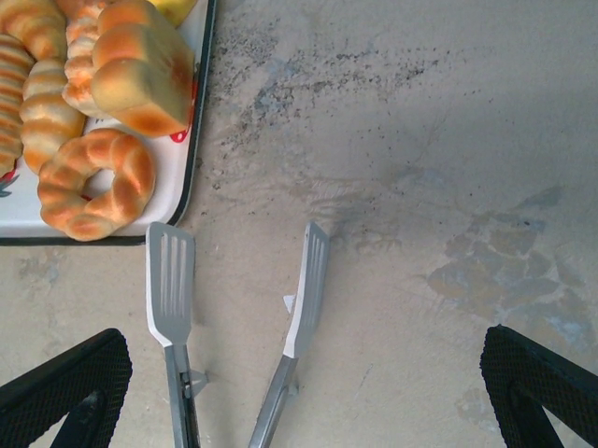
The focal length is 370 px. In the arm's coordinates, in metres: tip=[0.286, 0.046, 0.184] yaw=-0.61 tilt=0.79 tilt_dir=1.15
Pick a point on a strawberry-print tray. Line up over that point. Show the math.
Strawberry-print tray: pixel (23, 228)
Where the gripper would land: (352, 336)
Gap right in the image ≈ -0.311 m
Gap up in the image ≈ 0.099 m
Image right, in the arm's axes = (cos(yaw), sin(yaw)) = (cos(-0.61), sin(-0.61)) = (0.820, -0.573)
Image up, in the arm's axes = (-sin(yaw), cos(yaw)) = (0.573, 0.820)
Move = gap right · image right + gap up · image up = -0.311 · (0.820, -0.573) + 0.099 · (0.573, 0.820) = (-0.198, 0.259) m
Goal = tip + move = (0.286, 0.046) + (-0.198, 0.259) = (0.088, 0.305) m
Length of the move = √((-0.198)² + 0.259²) = 0.326 m
Already lined up (within 0.02 m)? 0.326 ≥ 0.02, so no
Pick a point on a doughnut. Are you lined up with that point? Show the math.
Doughnut: pixel (113, 149)
Where the gripper would land: (352, 336)
Gap right in the image ≈ -0.199 m
Gap up in the image ≈ 0.155 m
Image right, in the arm's axes = (cos(yaw), sin(yaw)) = (cos(-0.61), sin(-0.61)) = (0.820, -0.573)
Image up, in the arm's axes = (-sin(yaw), cos(yaw)) = (0.573, 0.820)
Move = gap right · image right + gap up · image up = -0.199 · (0.820, -0.573) + 0.155 · (0.573, 0.820) = (-0.074, 0.241) m
Goal = tip + move = (0.286, 0.046) + (-0.074, 0.241) = (0.212, 0.287) m
Length of the move = √((-0.074)² + 0.241²) = 0.252 m
Lined up (within 0.02 m)? 0.252 ≥ 0.02, so no
